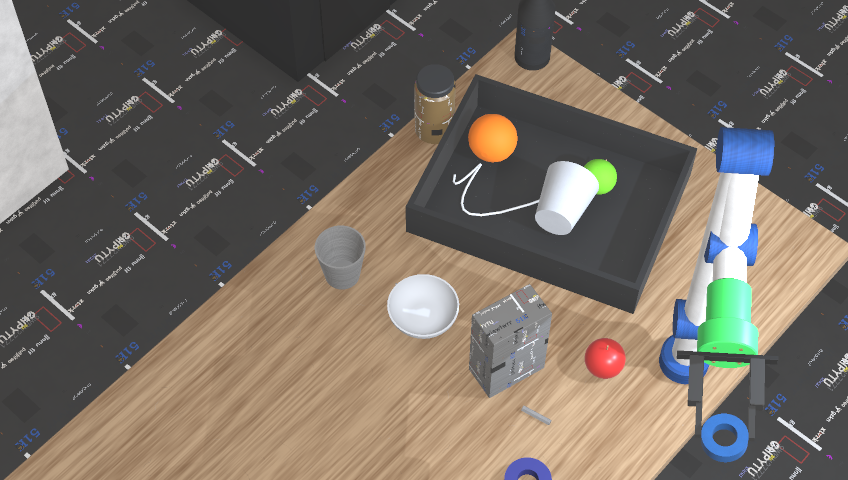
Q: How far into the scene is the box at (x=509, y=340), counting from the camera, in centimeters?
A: 222 cm.
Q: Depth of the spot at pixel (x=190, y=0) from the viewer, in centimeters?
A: It's 398 cm away.
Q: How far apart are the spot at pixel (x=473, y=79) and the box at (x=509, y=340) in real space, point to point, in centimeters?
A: Looks like 57 cm.
